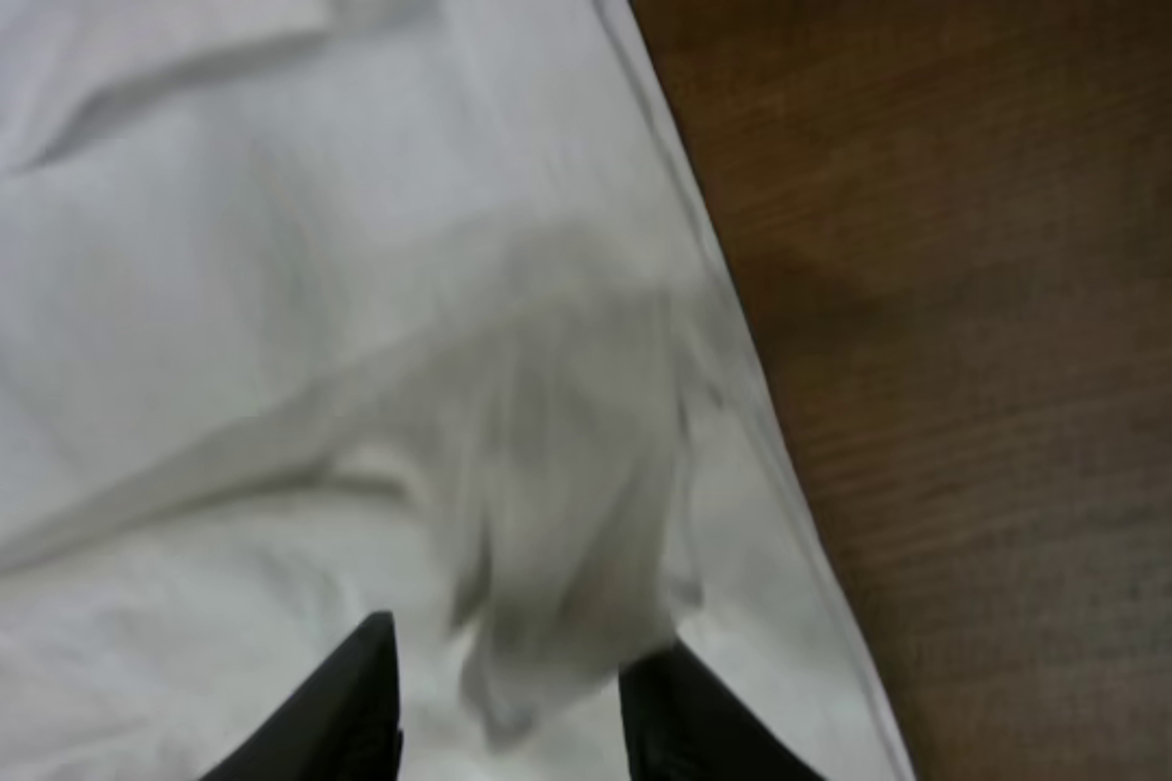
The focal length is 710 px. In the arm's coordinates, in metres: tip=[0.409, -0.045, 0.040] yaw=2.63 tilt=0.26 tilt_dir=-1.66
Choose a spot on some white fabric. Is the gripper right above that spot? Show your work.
White fabric: pixel (144, 313)
Spot straight below the gripper: (551, 513)
Offset right in the picture ≈ -0.086 m
Offset up in the picture ≈ 0.039 m
Picture right, in the arm's axes = (cos(yaw), sin(yaw)) = (cos(2.63), sin(2.63)) = (-0.872, 0.490)
Picture up, in the arm's axes = (-sin(yaw), cos(yaw)) = (-0.490, -0.872)
Move = offset right * picture right + offset up * picture up = -0.086 * (-0.872, 0.490) + 0.039 * (-0.490, -0.872) = (0.056, -0.076) m
New position = tip + move = (0.409, -0.045) + (0.056, -0.076) = (0.465, -0.121) m
Length of the move = sqrt(0.056^2 + (-0.076)^2) = 0.094 m
Lined up (within 0.02 m)? 0.094 >= 0.02, so no
